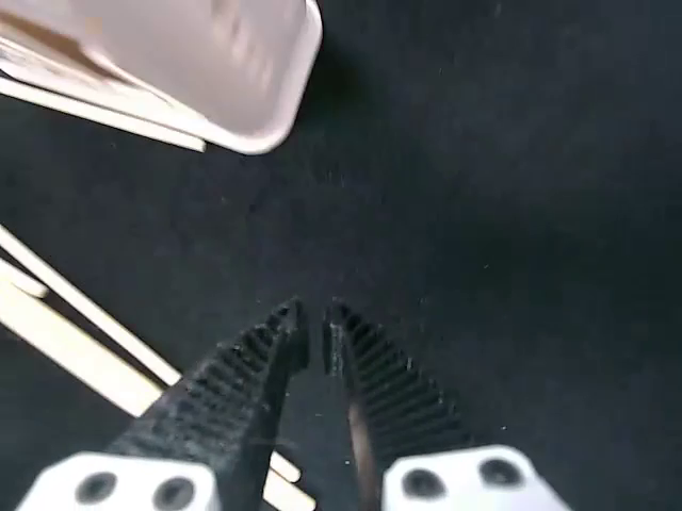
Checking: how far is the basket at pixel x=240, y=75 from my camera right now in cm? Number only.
16.5
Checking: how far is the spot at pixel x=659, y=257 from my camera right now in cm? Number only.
20.1
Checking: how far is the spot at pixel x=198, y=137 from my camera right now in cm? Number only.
21.0
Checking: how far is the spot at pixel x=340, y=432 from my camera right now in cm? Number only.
21.0
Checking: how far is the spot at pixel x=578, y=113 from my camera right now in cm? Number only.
20.1
